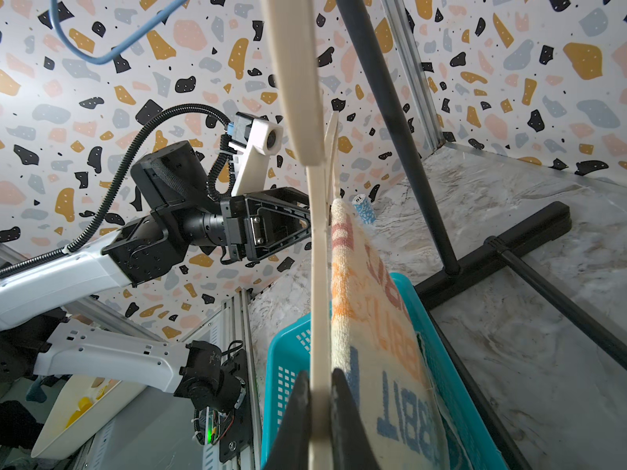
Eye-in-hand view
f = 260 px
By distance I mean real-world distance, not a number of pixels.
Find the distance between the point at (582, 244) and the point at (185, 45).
79.0 centimetres

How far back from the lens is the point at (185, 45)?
55.5 centimetres

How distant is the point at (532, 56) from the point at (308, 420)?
60.4 centimetres

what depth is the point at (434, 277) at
44.1 centimetres

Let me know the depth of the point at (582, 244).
38.2 centimetres

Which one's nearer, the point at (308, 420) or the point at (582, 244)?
The point at (308, 420)

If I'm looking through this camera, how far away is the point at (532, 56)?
42.5 centimetres

